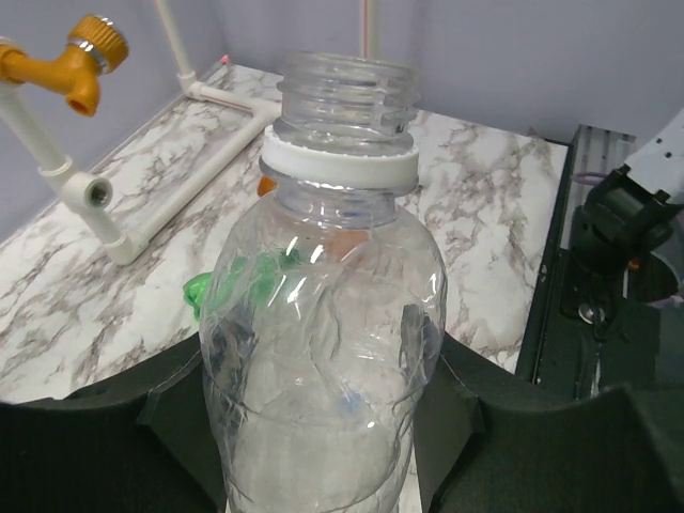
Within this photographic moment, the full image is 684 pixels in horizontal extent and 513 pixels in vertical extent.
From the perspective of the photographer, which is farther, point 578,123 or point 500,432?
point 578,123

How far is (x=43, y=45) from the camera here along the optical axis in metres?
0.578

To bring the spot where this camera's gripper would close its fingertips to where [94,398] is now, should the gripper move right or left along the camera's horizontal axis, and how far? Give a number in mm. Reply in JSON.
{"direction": "left", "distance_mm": 36}

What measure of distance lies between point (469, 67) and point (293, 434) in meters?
0.798

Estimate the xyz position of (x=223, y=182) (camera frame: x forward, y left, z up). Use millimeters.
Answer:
(673, 196, 128)

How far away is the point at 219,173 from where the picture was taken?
685 millimetres

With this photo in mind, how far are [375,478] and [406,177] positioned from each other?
0.063 metres

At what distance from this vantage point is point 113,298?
54.4 cm

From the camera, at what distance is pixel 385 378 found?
0.081 meters

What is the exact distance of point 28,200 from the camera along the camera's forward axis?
0.630 meters

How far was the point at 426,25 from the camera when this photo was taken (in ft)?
2.357

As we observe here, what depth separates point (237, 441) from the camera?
0.087m

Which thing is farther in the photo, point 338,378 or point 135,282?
point 135,282

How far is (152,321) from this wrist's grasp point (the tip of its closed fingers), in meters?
0.446

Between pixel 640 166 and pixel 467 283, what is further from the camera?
pixel 467 283

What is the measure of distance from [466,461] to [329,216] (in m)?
0.048

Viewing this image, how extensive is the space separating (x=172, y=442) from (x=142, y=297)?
0.521 meters

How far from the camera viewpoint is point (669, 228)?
445 mm

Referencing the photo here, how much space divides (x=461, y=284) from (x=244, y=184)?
14.58 inches

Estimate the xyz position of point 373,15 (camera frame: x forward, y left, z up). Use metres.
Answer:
(0.538, -0.036, 0.319)

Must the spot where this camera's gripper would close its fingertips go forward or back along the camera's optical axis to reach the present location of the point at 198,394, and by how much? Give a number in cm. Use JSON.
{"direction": "back", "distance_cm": 5.4}

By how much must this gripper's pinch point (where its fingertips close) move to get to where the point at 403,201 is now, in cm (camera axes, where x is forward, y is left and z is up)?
(49.4, -9.5, 11.1)

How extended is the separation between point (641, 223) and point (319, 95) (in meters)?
0.489

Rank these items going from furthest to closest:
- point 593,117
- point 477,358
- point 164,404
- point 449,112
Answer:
point 449,112 → point 593,117 → point 477,358 → point 164,404

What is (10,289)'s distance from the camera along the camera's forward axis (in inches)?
21.85

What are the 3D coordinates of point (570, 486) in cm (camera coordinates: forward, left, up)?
(4.5, -2.4, -2.4)

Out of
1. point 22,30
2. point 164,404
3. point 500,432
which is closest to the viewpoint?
point 500,432
